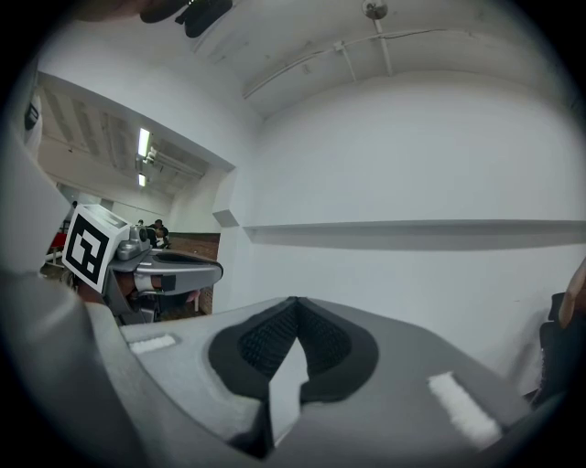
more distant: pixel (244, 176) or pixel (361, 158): pixel (244, 176)
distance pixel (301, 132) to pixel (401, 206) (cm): 100
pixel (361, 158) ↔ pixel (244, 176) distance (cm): 104
